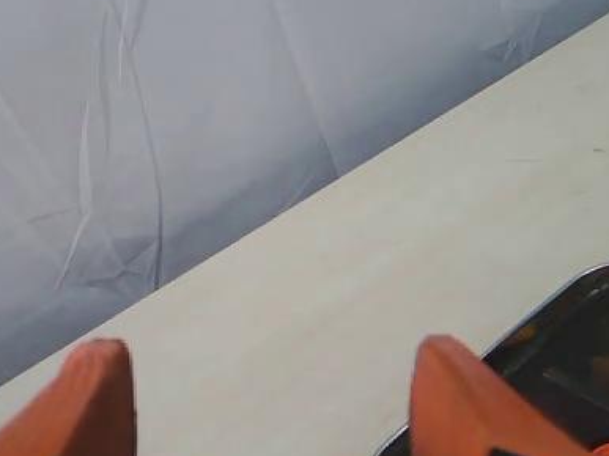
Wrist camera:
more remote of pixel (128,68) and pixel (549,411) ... Pixel (128,68).
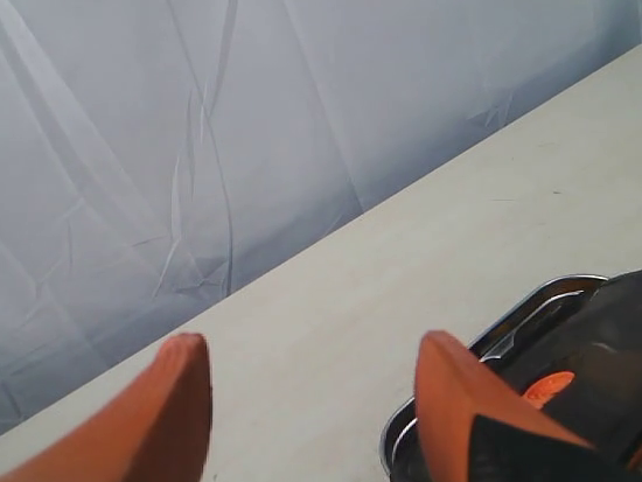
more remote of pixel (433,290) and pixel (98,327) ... Pixel (98,327).
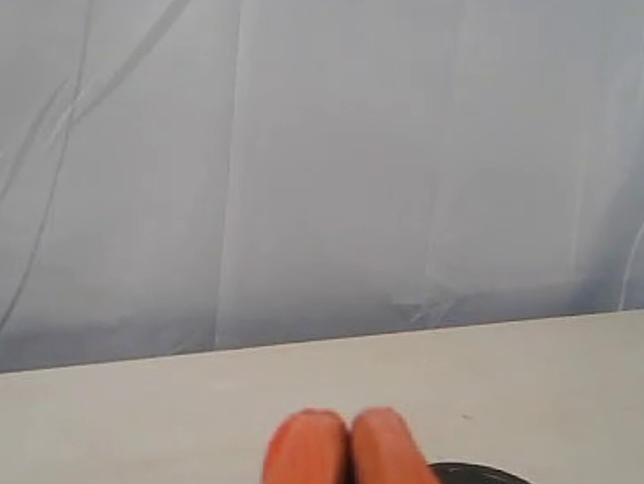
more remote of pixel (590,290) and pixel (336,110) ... Pixel (590,290).
